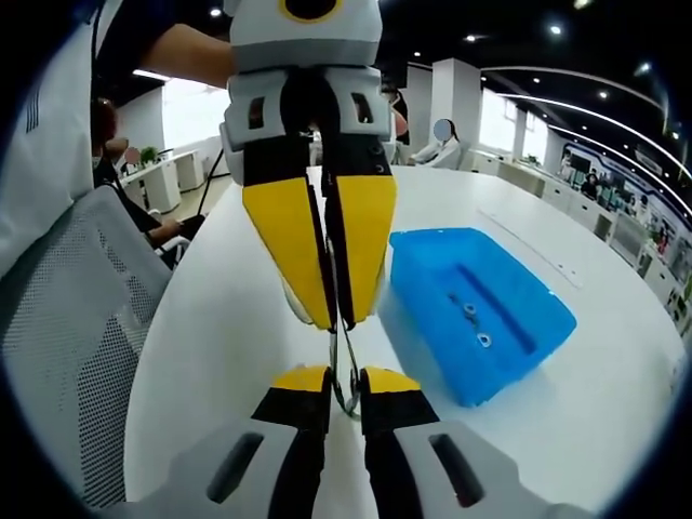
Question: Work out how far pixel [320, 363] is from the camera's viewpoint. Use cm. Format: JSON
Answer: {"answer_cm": 15.8}

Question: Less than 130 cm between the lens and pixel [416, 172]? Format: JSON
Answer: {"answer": true}

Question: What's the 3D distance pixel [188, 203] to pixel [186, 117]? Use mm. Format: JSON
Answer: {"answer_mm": 2141}

